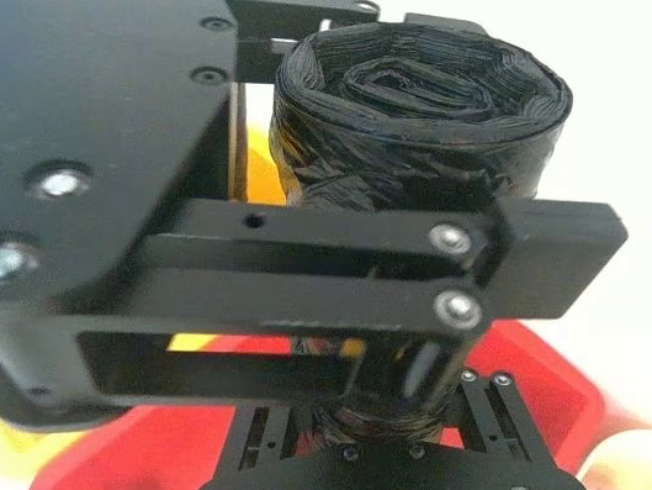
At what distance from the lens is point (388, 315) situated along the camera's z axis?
0.06 meters

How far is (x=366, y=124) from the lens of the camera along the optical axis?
78 mm

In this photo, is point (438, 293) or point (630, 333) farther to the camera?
point (630, 333)

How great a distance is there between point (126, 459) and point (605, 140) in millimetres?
281

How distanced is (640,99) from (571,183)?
0.180ft

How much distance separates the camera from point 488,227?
0.07 meters

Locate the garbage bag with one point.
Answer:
[419, 106]

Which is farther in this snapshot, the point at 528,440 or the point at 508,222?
the point at 528,440

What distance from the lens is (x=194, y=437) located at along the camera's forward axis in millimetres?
290

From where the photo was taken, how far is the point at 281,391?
0.07m

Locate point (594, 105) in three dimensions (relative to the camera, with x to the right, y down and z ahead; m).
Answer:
(0.124, -0.064, 0.214)

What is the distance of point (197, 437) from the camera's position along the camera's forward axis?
0.29m

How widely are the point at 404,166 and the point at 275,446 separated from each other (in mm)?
76

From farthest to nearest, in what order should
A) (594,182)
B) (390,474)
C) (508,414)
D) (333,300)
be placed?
(594,182) > (508,414) > (390,474) > (333,300)

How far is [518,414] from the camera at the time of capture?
0.13m

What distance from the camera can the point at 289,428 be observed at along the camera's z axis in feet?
0.40

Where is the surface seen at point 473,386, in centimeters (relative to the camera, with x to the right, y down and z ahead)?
(4.2, 4.0, 13.5)

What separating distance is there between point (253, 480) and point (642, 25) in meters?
0.21
